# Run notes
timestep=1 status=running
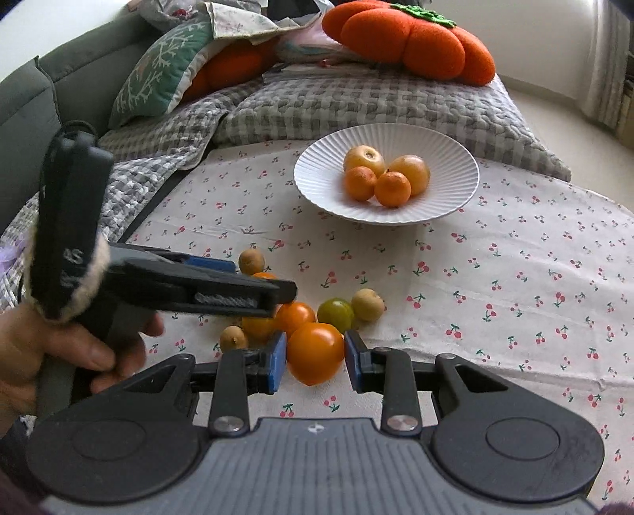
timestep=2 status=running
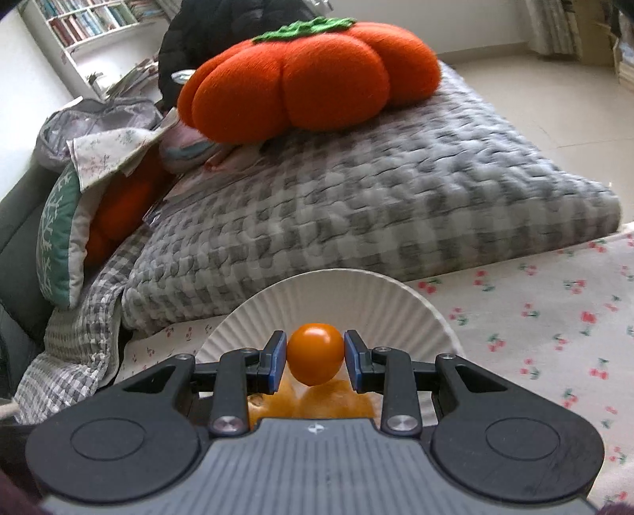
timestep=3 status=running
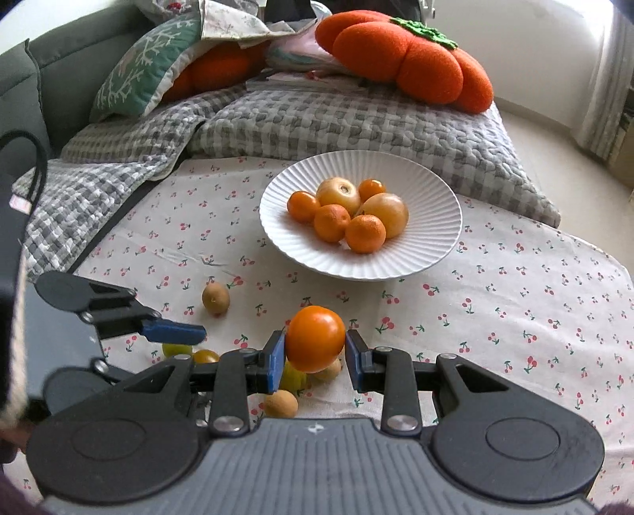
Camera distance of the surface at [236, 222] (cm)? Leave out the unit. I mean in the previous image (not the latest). 29.1
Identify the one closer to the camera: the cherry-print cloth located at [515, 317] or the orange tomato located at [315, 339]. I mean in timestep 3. orange tomato
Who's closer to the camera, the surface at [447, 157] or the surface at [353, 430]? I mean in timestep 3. surface at [353, 430]
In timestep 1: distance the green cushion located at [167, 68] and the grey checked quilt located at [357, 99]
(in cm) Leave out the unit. 41.3
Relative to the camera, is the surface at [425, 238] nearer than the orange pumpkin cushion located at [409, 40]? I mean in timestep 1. yes
